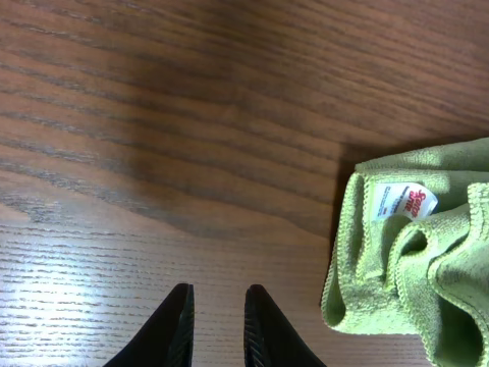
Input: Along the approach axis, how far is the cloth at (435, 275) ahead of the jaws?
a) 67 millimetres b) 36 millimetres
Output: a
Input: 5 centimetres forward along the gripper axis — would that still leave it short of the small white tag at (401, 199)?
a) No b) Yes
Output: b
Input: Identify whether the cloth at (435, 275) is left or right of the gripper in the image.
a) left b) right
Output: b
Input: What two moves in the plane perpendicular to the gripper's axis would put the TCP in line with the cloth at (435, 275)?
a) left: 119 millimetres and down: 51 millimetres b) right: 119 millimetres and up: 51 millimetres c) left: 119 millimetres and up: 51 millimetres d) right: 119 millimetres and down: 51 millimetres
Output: d
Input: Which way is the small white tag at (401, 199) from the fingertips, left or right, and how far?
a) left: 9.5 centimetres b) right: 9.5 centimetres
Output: b
